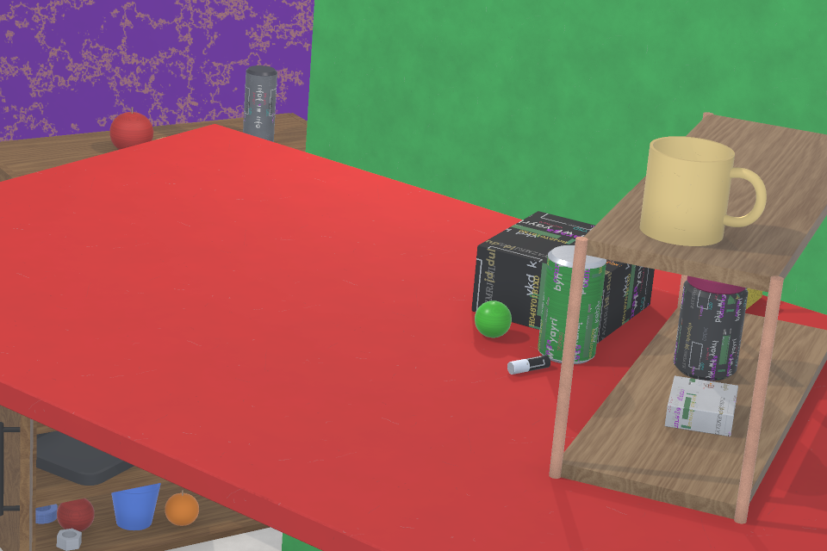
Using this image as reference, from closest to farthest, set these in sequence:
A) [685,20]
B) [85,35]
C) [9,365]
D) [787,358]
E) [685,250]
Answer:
[685,250] < [9,365] < [787,358] < [685,20] < [85,35]

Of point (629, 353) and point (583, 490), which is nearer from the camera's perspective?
point (583, 490)

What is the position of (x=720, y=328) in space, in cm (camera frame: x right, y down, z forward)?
(33.4, 5.8, 216.1)

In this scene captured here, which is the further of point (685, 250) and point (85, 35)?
point (85, 35)

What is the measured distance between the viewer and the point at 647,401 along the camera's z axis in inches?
83.61

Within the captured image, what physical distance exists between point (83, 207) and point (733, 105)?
89.2cm

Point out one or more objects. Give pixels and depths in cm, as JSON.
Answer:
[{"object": "ball", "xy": [493, 318], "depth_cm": 227.1}, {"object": "mug", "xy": [693, 191], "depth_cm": 186.9}]

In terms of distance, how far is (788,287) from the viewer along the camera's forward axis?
2741mm

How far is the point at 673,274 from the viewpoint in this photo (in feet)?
8.338

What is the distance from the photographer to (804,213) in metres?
2.010

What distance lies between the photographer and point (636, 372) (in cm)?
219.5

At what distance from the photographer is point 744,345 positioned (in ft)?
7.523

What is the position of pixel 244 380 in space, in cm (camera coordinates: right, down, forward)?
(-18.2, 11.2, 213.3)

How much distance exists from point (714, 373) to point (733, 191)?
22.9 cm

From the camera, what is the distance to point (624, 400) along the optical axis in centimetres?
212.1

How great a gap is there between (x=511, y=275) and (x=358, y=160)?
0.872 metres

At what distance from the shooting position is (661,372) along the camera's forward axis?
2.201 m

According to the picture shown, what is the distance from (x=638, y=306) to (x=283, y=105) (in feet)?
9.256
